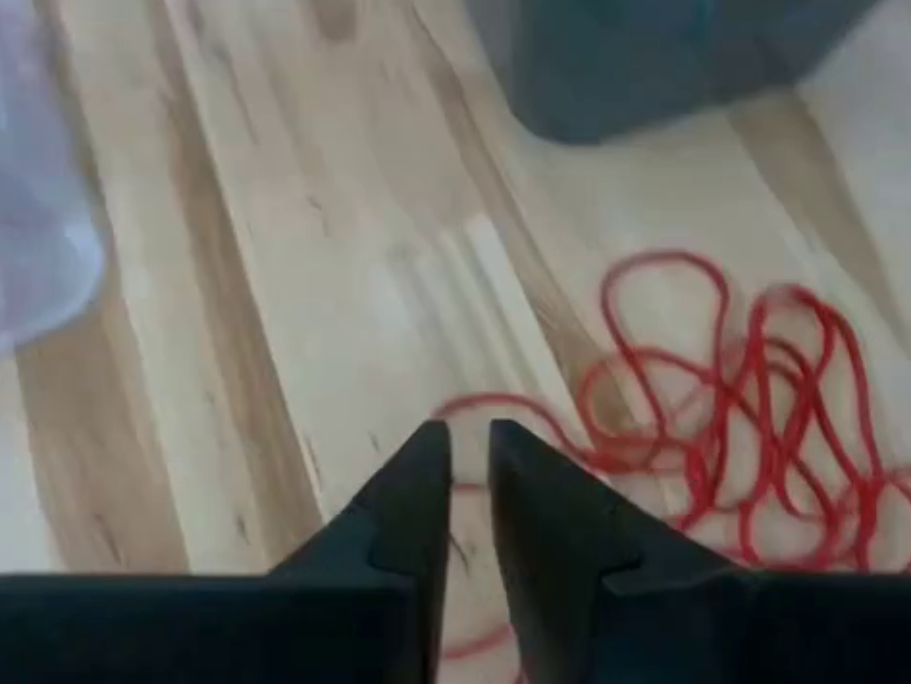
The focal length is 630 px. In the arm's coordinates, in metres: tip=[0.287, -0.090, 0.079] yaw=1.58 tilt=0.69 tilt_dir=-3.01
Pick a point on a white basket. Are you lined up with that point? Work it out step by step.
White basket: pixel (4, 220)
Where the gripper would land if lowered straight down: (481, 497)
Offset right in the picture ≈ -0.133 m
Offset up in the picture ≈ 0.073 m
Picture right, in the arm's axes = (cos(yaw), sin(yaw)) = (cos(1.58), sin(1.58)) = (-0.009, 1.000)
Picture up, in the arm's axes = (-sin(yaw), cos(yaw)) = (-1.000, -0.009)
Move = offset right · picture right + offset up · picture up = -0.133 · (-0.009, 1.000) + 0.073 · (-1.000, -0.009) = (-0.072, -0.134) m
New position = tip + move = (0.287, -0.090) + (-0.072, -0.134) = (0.215, -0.224) m
Length of the move = √((-0.072)² + (-0.134)²) = 0.152 m
Lined up (within 0.02 m)? 0.152 ≥ 0.02, so no
